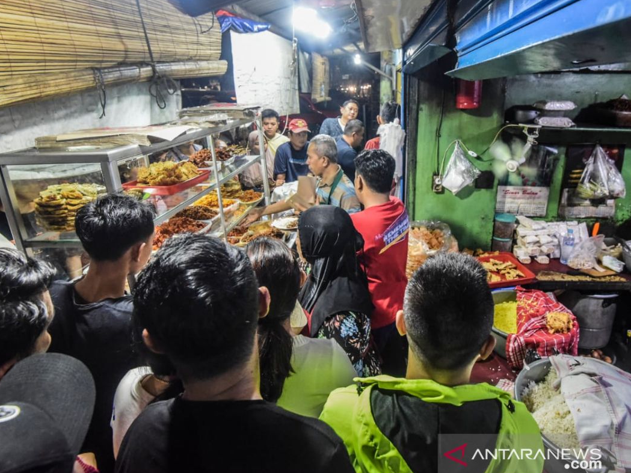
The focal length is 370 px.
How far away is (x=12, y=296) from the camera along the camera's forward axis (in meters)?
1.17

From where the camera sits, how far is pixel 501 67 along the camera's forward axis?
172cm

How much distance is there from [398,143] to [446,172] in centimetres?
127

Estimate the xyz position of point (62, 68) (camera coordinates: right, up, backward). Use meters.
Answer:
(-2.07, 1.37, -3.08)

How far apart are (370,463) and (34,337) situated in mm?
1164

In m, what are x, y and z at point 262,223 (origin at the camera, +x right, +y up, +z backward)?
(-0.56, 0.14, -3.95)

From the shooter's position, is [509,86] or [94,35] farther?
[509,86]

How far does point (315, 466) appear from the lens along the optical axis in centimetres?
93

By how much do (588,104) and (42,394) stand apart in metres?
5.07

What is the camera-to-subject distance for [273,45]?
7478 mm

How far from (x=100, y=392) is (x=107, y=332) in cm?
27

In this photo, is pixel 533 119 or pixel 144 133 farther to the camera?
pixel 533 119

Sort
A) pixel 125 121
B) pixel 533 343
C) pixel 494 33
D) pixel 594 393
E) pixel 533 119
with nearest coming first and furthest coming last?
pixel 494 33 < pixel 594 393 < pixel 533 343 < pixel 533 119 < pixel 125 121

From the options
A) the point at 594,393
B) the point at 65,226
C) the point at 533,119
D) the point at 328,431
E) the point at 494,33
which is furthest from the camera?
the point at 533,119

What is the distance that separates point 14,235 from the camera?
224 centimetres

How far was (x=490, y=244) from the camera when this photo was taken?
14.2 ft

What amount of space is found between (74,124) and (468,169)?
404cm

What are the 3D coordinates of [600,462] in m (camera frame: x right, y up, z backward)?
(1.33, -1.05, -1.64)

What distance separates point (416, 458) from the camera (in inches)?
46.4

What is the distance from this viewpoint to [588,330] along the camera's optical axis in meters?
3.62

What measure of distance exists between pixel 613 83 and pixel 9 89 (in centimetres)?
547

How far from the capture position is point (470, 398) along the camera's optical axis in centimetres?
124

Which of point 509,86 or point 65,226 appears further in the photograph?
point 509,86
